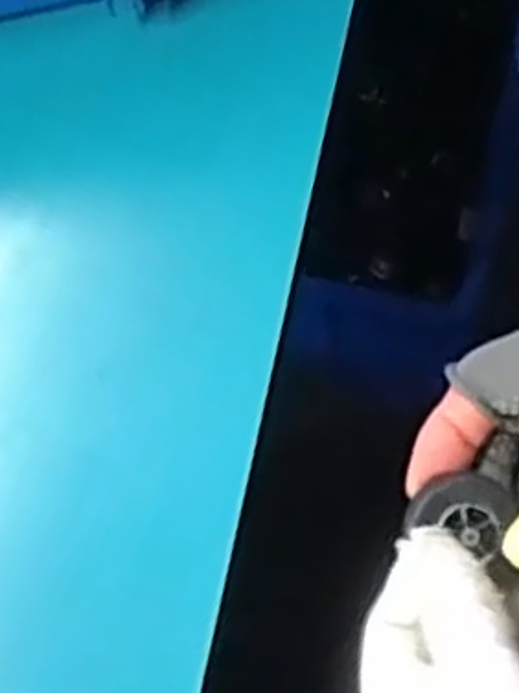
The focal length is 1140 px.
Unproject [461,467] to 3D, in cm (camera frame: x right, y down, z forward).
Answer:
(6.8, 4.1, 37.8)

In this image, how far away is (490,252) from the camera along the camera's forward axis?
31.47 inches

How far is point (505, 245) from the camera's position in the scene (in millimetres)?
796

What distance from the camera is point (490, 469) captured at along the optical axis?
38.5 centimetres

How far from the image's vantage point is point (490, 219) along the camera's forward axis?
79.3 cm

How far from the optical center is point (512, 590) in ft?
1.21

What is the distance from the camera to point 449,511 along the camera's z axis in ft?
1.19

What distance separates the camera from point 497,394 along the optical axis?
37.1 cm

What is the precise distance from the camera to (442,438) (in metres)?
0.38

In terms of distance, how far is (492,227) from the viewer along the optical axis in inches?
31.28
